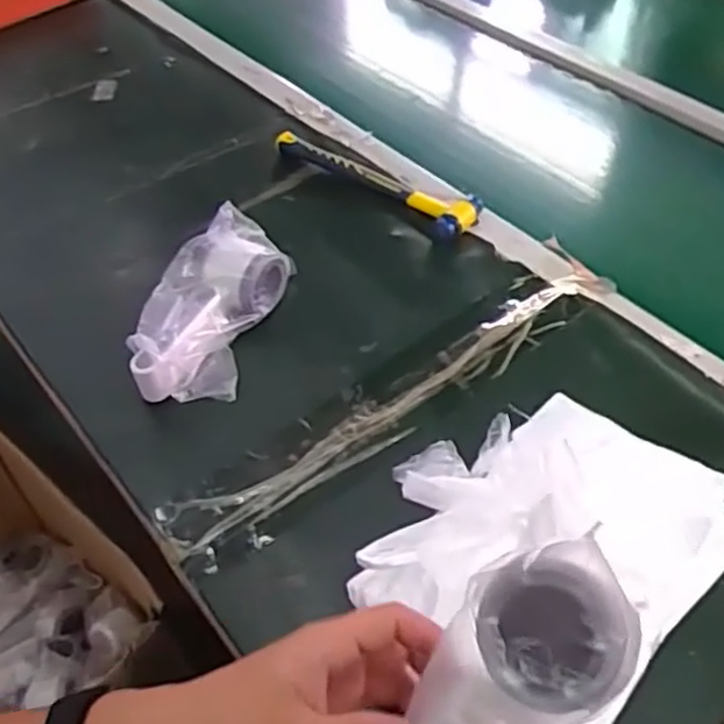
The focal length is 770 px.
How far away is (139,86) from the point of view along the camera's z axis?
95.9 cm

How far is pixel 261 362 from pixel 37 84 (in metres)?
0.563

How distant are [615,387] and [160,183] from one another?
0.502 m

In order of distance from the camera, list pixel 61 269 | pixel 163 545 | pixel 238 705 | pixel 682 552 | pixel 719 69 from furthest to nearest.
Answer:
1. pixel 719 69
2. pixel 61 269
3. pixel 163 545
4. pixel 682 552
5. pixel 238 705

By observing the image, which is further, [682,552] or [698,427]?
[698,427]

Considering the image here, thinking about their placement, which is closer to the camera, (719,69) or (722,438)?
(722,438)

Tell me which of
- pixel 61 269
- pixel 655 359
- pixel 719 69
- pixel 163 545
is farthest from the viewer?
pixel 719 69

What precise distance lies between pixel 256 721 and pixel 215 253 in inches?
15.93

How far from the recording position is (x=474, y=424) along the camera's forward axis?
1.925 ft

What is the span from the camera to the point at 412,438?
579 millimetres

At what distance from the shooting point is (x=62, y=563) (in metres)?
1.156

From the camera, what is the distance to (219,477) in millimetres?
567

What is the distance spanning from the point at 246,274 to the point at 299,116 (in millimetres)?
351

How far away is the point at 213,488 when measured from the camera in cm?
55.9

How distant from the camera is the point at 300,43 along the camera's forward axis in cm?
133.8

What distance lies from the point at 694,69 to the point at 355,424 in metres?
1.269

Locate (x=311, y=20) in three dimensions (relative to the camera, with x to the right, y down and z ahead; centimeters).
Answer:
(-8.6, -58.3, 130.9)

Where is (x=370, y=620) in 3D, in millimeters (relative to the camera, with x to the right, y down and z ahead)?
(4, 124, 366)

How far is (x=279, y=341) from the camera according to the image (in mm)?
661

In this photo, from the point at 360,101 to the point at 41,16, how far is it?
1.806 feet

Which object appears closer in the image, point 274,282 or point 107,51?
point 274,282

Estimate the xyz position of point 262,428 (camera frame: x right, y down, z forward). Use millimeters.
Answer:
(-78, 52, 600)

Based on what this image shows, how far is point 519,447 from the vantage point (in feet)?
1.660
